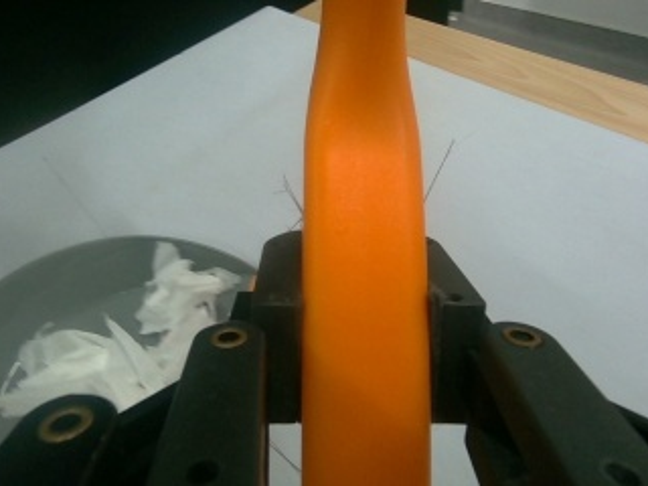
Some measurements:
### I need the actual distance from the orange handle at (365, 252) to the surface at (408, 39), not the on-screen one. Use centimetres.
approximately 42.7cm

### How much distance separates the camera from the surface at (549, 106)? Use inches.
approximately 14.2in

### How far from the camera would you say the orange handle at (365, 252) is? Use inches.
approximately 3.2in

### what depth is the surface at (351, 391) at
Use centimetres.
approximately 7.6cm

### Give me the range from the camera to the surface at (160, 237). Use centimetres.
approximately 28.7cm

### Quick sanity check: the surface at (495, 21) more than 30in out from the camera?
yes

